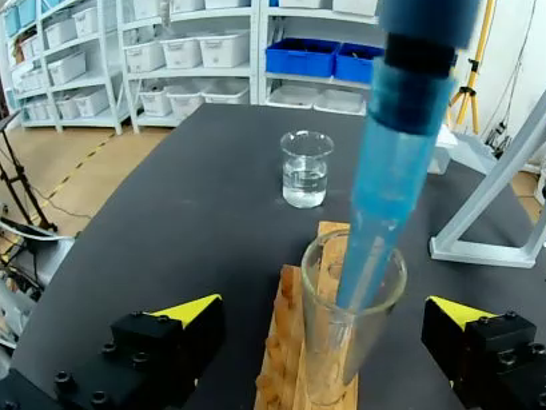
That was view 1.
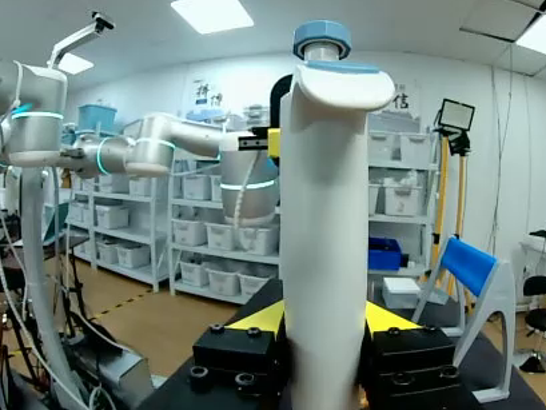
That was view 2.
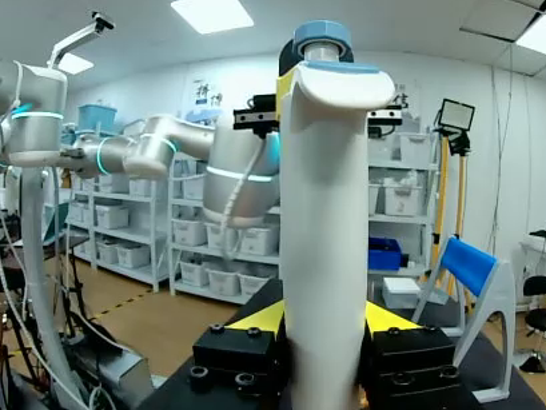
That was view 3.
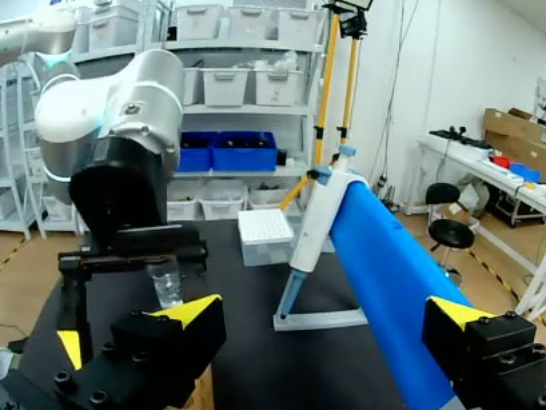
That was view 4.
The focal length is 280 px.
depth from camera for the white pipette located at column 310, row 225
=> 1.0 feet from the camera.
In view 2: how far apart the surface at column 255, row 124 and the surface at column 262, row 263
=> Somewhere around 4.3 feet.
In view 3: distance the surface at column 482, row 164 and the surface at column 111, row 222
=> It's about 13.4 feet.
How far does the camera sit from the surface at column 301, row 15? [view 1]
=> It's about 4.5 feet away.
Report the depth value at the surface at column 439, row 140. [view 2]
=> The surface at column 439, row 140 sits about 5.9 feet away.
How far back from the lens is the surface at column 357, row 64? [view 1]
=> Roughly 4.6 feet.
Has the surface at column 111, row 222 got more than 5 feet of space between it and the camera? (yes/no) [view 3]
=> Yes.
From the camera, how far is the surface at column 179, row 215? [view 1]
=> It's about 1.2 feet away.
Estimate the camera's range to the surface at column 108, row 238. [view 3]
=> 10.7 feet, roughly.
